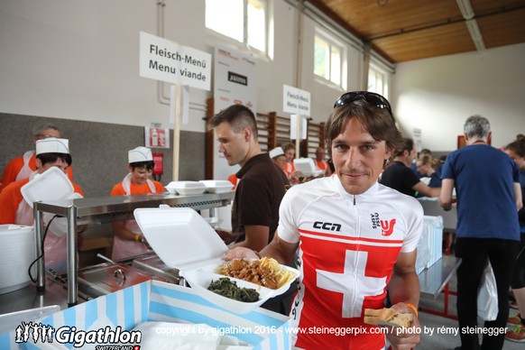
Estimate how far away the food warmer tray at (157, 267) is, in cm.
148.4
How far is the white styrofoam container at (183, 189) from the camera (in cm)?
183.1
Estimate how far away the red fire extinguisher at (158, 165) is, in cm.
433.6
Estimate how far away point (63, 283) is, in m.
1.47
